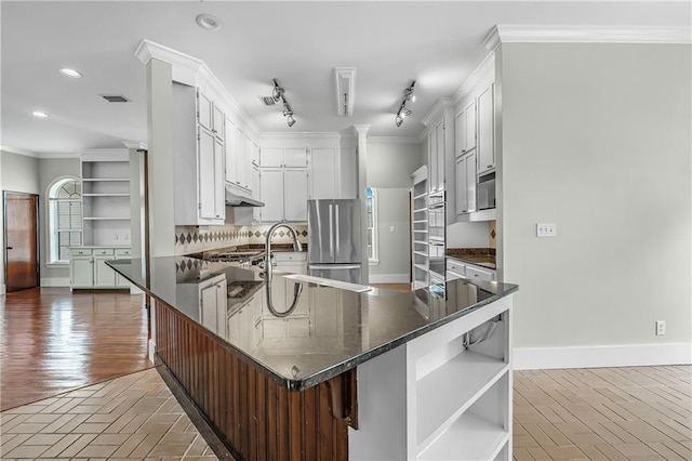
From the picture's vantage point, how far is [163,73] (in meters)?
3.14

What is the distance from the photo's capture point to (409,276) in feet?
24.8

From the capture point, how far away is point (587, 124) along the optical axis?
297 centimetres

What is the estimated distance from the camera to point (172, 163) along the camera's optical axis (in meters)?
3.16

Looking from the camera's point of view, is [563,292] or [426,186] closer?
[563,292]

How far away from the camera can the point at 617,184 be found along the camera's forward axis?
2969 mm

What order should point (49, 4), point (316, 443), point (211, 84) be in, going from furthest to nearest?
point (211, 84) → point (49, 4) → point (316, 443)

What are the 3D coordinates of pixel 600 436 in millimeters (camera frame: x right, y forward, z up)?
(1390, 2045, -1124)

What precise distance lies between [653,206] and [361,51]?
2.68 m

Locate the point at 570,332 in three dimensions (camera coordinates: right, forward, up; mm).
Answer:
(1786, 2982, -814)

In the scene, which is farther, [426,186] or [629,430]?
[426,186]

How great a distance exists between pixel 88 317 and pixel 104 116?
8.69 ft

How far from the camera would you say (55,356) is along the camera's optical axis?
3449 millimetres

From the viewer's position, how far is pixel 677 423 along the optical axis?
7.13 feet

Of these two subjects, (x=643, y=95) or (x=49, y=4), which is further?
(x=643, y=95)

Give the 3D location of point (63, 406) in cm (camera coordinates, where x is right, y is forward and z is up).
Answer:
(-191, 253, -119)

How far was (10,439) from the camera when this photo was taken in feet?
6.99

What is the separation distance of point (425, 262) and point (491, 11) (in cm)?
352

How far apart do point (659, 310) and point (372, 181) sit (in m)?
4.25

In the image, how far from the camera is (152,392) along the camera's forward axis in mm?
2697

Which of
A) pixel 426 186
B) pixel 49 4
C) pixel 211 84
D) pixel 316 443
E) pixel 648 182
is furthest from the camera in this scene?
pixel 426 186

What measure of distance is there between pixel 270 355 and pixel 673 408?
9.25 feet

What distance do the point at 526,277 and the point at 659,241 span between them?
1105 millimetres
